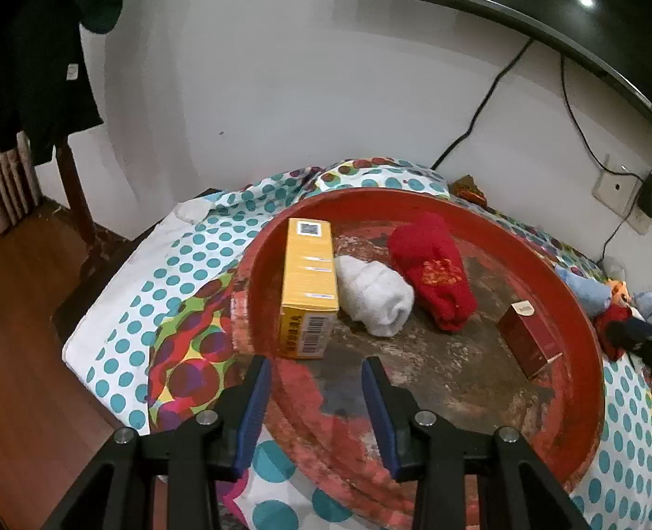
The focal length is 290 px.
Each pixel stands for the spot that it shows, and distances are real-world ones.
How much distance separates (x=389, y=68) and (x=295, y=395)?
47.0 cm

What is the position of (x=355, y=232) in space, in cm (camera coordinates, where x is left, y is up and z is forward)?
(-3.1, 3.5, 30.0)

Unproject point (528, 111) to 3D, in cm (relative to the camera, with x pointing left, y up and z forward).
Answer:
(-32.0, 24.8, 31.9)

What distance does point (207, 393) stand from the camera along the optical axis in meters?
0.15

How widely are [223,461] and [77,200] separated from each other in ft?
3.13

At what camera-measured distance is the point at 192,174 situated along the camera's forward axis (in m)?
0.67

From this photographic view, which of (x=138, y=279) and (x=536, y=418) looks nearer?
(x=536, y=418)

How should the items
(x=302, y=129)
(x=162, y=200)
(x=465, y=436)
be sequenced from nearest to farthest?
1. (x=465, y=436)
2. (x=302, y=129)
3. (x=162, y=200)

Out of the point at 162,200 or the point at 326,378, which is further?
the point at 162,200

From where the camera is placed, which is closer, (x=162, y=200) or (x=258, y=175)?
(x=258, y=175)

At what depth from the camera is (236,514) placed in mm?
103

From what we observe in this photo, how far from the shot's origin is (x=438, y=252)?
221 mm

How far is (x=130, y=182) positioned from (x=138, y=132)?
0.22 m

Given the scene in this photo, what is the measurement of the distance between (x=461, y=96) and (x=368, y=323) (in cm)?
39.6

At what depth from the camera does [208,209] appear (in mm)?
548

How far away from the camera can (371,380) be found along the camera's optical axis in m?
0.10

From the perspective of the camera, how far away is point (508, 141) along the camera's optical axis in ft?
1.20

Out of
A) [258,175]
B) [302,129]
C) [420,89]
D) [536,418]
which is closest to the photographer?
[536,418]

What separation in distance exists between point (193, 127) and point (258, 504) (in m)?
0.72

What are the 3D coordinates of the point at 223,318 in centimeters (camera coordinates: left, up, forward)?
(7.5, -3.8, 19.7)

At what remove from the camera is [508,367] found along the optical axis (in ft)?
0.63

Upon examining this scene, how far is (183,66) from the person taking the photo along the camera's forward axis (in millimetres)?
486

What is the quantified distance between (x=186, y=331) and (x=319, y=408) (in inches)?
4.49
